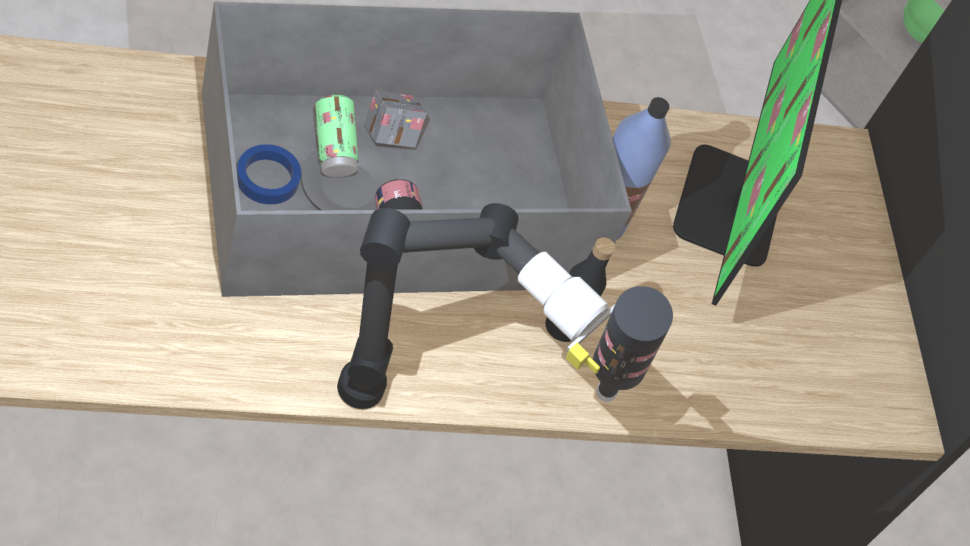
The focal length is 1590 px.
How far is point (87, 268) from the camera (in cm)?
240.7
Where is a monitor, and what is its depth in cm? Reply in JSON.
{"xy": [760, 185], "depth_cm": 250.7}
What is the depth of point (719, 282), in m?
2.535
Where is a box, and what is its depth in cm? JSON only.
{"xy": [395, 119], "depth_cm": 260.0}
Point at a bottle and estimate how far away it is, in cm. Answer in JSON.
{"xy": [631, 340], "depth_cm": 202.9}
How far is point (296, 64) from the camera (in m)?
2.612
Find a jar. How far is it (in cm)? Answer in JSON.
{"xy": [336, 136], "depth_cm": 255.5}
